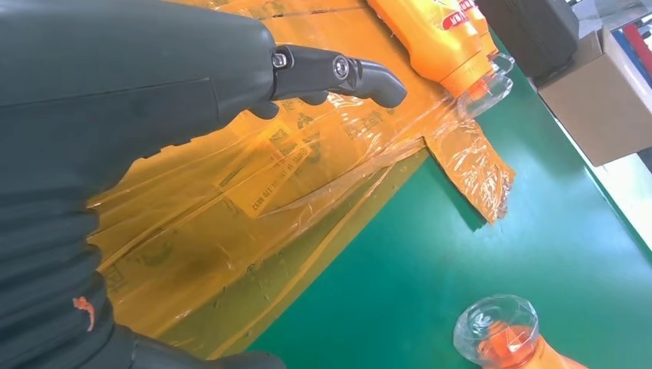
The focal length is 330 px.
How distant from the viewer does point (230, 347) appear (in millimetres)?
161

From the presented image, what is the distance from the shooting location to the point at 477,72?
13.92 inches

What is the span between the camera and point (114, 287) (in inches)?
5.64

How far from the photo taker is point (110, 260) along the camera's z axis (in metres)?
0.146
